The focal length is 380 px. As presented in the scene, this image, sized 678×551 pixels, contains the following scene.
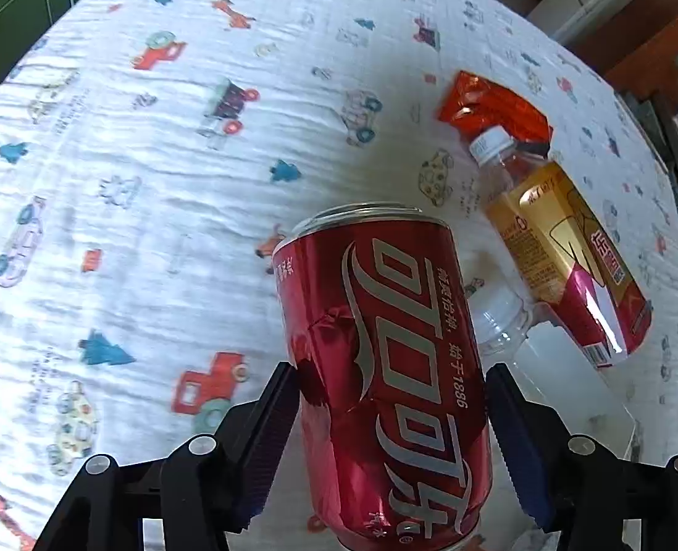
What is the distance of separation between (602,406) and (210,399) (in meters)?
0.256

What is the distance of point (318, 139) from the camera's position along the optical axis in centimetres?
23.5

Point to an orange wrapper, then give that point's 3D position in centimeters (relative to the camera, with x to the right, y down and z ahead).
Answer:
[489, 109], at (10.9, -12.6, 25.0)

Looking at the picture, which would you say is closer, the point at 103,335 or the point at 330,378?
the point at 330,378

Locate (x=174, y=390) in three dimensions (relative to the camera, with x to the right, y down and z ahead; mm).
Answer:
(-82, 56, 169)

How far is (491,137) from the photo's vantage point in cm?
22.8

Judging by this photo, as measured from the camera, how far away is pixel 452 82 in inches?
11.67

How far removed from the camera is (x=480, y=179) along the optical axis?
26.9cm

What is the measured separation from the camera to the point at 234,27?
244 millimetres

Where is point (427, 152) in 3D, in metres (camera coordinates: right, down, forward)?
(0.062, -0.089, 0.260)

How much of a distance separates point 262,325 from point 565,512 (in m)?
0.162

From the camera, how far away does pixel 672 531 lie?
0.038 meters

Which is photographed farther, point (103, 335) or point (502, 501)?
point (502, 501)

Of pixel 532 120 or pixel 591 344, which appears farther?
pixel 532 120

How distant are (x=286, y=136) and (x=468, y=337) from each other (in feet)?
0.569

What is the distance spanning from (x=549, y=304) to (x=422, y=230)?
0.157 meters

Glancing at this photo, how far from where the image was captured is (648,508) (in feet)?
0.165

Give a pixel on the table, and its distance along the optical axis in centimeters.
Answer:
(112, 152), 19.1 centimeters

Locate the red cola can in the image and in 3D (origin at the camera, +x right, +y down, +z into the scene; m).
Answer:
[390,369], at (0.014, 0.026, 0.103)

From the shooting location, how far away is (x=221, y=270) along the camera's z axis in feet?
0.637
